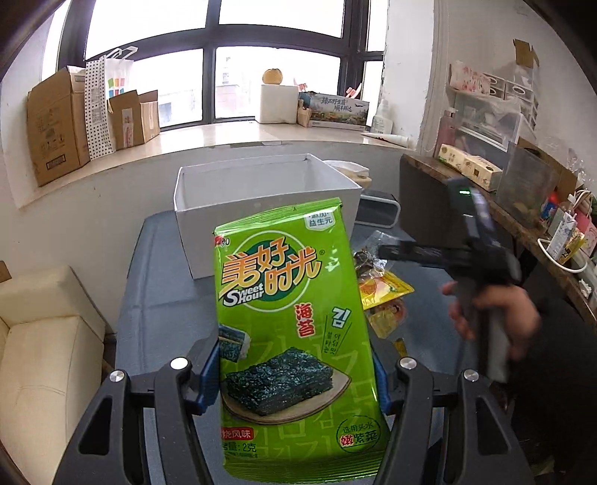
Query: Estimate the true distance between the surface at (x=225, y=391) and the surface at (x=267, y=248). [centimeters] Tell me briefly.
Result: Around 6.3 cm.
Query: What is the depth value of the surface at (x=372, y=294)? [centimeters] Tell me briefly.
Result: It's roughly 27.4 cm from the lens.
Query: What distance separates the surface at (x=247, y=448) from the surface at (x=260, y=334)? [centimeters] Tell me briefly.
Result: Close to 4.8 cm.
Query: How far into the scene is the surface at (x=266, y=74), counting from the camera? [centimeters] Tell me briefly.
Result: The camera is 73.0 cm from the surface at (x=266, y=74).
Query: camera to the surface at (x=336, y=225) longer than camera to the surface at (x=247, y=448)? (yes/no)
Result: yes
